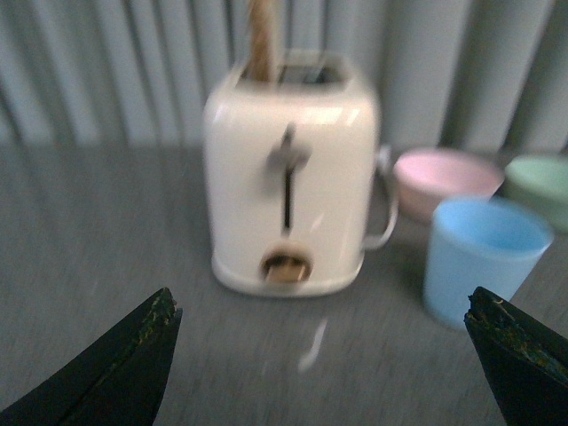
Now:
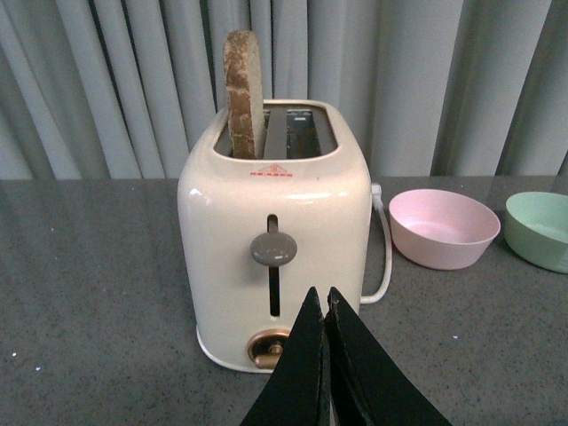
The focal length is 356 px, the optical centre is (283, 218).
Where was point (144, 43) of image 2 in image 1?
[165, 4]
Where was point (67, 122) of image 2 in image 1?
[89, 83]
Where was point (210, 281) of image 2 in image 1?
[230, 197]
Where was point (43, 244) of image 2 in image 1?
[68, 191]
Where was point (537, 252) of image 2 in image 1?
[536, 208]
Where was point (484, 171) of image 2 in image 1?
[490, 142]
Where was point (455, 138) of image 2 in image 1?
[464, 109]
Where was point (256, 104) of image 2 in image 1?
[275, 45]
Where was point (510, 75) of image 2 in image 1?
[521, 44]
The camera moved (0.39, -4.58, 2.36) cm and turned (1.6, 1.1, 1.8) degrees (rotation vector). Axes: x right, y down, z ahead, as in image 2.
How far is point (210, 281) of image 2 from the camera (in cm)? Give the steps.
Match in image 1: (230, 197)
Lens distortion: small
Without the rotation = (230, 197) rotated by (-1.6, -1.1, -1.8) degrees = (223, 209)
Parallax in y = 209 - 281 = -72 px
Pixels from centre = 209 - 218 = -9 px
Depth = (focal length × move down - pixels from centre × move ahead) / parallax = (356 × (-4.58) - (-9) × 2.36) / (-72) = (-1630.48 - (-21.24)) / (-72) = -1609.24 / (-72) = 22.4 cm
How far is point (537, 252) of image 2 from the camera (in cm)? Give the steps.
Match in image 1: (536, 208)
Lens distortion: small
Without the rotation = (536, 208) rotated by (-1.6, -1.1, -1.8) degrees = (525, 210)
Parallax in y = 210 - 252 = -42 px
Pixels from centre = 210 - 218 = -8 px
Depth = (focal length × move down - pixels from centre × move ahead) / parallax = (356 × (-4.58) - (-8) × 2.36) / (-42) = (-1630.48 - (-18.88)) / (-42) = -1611.6 / (-42) = 38.4 cm
